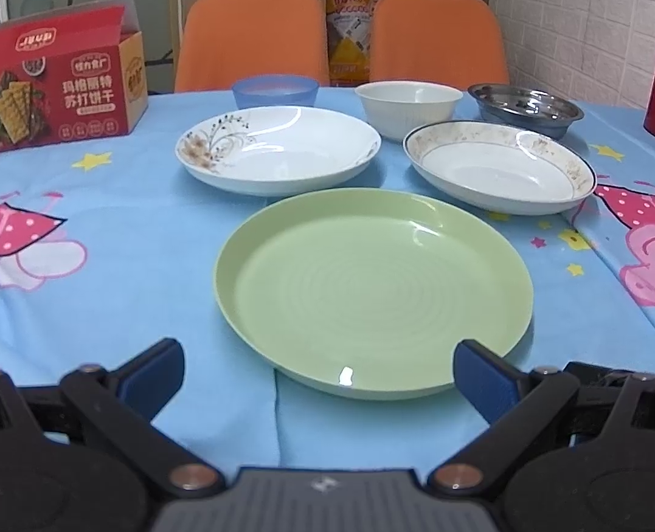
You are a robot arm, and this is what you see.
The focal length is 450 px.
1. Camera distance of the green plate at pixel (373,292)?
Seen from the camera, the green plate at pixel (373,292) lies at a depth of 26.4 cm.
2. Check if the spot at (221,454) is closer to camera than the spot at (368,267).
Yep
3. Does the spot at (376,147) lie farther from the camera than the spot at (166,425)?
Yep
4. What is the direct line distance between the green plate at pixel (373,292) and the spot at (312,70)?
The vector from the green plate at pixel (373,292) to the spot at (312,70) has a length of 83.1 cm.
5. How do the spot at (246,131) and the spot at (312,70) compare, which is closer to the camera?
The spot at (246,131) and the spot at (312,70) differ in depth, and the closer of them is the spot at (246,131).
